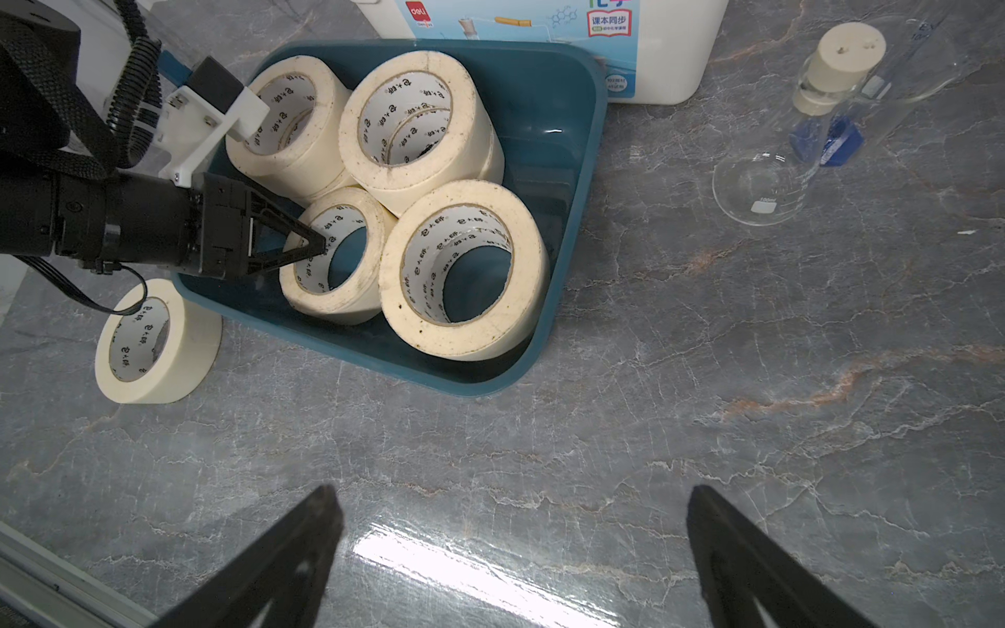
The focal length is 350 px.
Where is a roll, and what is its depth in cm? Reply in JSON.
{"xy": [469, 214], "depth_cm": 25.2}
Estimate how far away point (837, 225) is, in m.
0.248
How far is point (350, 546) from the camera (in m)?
0.288
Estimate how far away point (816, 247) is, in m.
0.248
